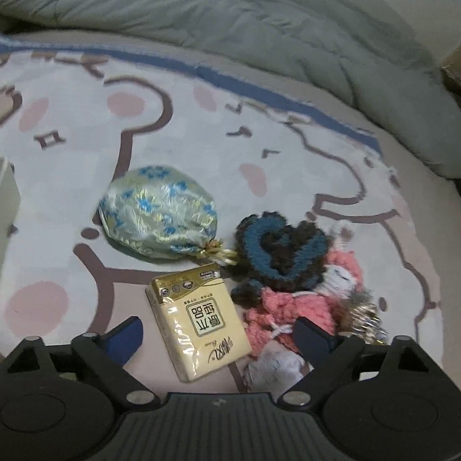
What gripper opening do I need for the yellow tissue pack? Answer in mm. 54
Farther one, the yellow tissue pack or the rumpled grey duvet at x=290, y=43? rumpled grey duvet
How far apart are the pale brocade pouch at x=159, y=213 and the rumpled grey duvet in real space, point to point? Answer in mm. 507
How far would I have to move to get from the pale open box at x=3, y=213 to the yellow tissue pack at x=200, y=319 in a straight line? Answer in mm. 161
